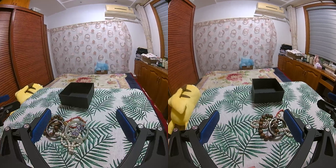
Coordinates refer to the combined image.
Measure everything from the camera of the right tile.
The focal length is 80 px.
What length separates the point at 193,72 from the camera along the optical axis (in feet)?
3.30

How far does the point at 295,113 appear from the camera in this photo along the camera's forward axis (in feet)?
0.89

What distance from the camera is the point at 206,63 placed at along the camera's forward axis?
192.3 cm

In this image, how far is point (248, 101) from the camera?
34.4cm

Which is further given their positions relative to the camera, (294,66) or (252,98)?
(294,66)

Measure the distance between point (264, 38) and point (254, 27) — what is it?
0.46m

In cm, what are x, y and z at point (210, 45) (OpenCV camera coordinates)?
(-110.2, -104.5, 173.8)

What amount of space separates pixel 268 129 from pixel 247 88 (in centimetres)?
26.6

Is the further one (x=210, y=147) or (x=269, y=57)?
(x=269, y=57)

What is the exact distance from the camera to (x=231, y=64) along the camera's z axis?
2127mm

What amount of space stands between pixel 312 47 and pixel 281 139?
2146mm

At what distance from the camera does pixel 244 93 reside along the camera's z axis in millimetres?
394

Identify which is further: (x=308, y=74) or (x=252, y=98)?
(x=308, y=74)

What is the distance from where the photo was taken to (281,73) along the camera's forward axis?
1397 mm

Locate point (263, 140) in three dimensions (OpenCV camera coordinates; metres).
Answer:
(0.035, 0.162, 0.187)

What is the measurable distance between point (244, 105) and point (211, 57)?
6.804ft

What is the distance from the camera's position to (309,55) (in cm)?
156.0
